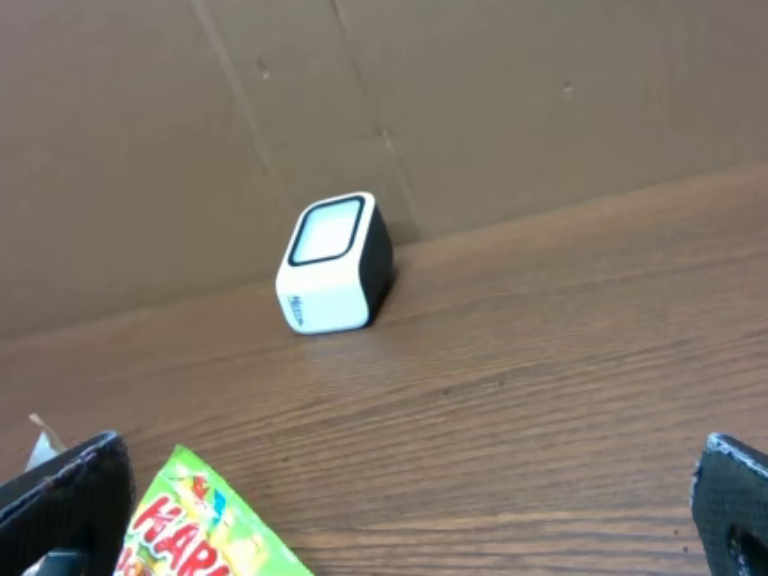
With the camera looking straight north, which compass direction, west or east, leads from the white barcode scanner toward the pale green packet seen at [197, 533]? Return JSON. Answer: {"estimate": "west"}
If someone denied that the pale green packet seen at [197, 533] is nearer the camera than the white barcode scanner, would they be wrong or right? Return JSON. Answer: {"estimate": "wrong"}
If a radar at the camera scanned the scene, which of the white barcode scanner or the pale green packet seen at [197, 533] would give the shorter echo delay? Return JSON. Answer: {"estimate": "the pale green packet"}
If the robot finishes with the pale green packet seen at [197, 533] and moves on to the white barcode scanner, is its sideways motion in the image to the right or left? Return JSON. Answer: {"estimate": "right"}
